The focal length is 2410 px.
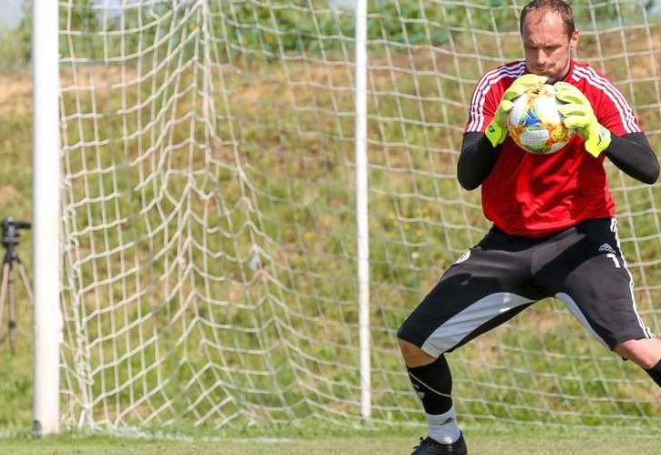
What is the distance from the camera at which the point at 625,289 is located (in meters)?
10.3

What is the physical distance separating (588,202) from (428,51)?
12.2 m

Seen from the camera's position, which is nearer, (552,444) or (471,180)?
(471,180)

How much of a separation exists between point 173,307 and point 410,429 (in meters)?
5.72

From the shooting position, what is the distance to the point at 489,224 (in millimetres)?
21381

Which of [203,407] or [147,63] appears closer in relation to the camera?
[203,407]

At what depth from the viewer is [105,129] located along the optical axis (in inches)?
986

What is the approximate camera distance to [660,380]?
33.7 feet

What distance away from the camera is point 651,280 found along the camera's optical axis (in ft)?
66.2

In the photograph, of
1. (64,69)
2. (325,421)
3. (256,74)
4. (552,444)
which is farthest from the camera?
(64,69)

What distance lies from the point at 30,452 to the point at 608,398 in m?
5.54

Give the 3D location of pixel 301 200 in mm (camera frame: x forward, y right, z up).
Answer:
(22776, -275, 258)

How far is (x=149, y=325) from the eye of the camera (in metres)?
21.0

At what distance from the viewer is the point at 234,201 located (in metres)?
23.9

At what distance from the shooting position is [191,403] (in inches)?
741

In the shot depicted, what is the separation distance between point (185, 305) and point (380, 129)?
14.6ft

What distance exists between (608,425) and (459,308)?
247 inches

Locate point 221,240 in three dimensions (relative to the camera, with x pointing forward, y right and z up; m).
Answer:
(21.81, -0.99, -0.12)

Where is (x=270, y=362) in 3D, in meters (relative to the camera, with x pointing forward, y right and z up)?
(19.32, -0.48, -1.08)

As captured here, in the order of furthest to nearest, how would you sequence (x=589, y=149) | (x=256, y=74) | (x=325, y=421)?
1. (x=256, y=74)
2. (x=325, y=421)
3. (x=589, y=149)

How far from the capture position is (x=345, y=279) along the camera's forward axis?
773 inches

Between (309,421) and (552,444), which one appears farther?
(309,421)

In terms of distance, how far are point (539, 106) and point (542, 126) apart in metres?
0.08
